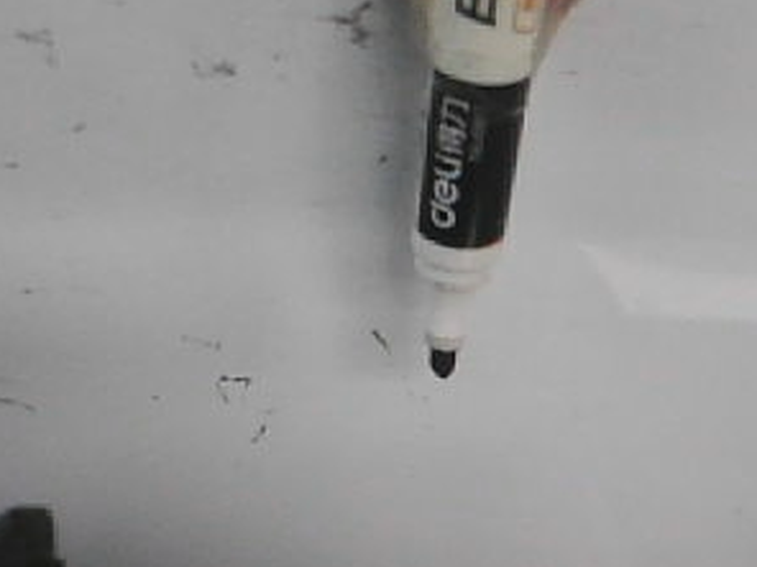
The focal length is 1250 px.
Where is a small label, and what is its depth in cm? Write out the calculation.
Position in the image: (471, 146)
Edge pixels: (425, 157), (512, 167)
Size in the image = √((512 - 425)² + (167 - 157)²) = 88 px
Actual size ≈ 1.3 cm
Distance from the camera = focal length · actual size / size in the image = 1250 · 1.3 / 88 = 18.5 cm
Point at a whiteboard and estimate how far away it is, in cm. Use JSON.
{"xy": [21, 80], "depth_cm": 20.2}
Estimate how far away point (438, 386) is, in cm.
23.8
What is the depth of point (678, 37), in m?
0.20
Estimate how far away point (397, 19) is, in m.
0.20
